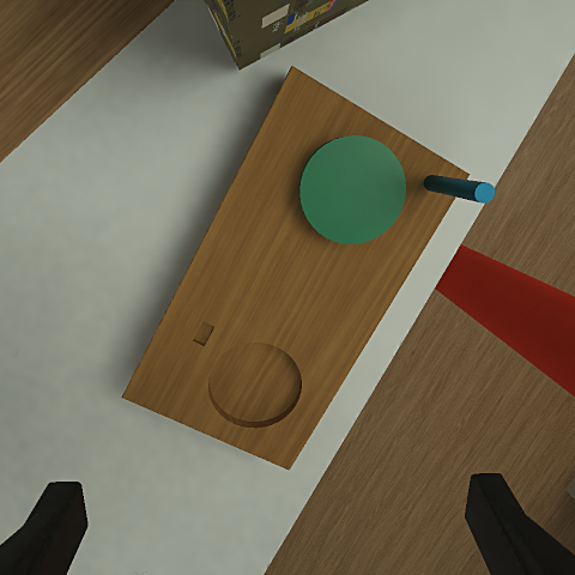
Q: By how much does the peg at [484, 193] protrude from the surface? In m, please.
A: 0.054 m.
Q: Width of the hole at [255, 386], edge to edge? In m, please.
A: 0.044 m.
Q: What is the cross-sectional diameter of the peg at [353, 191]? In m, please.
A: 0.045 m.
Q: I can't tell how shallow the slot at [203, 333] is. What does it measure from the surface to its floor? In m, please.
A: 0.003 m.
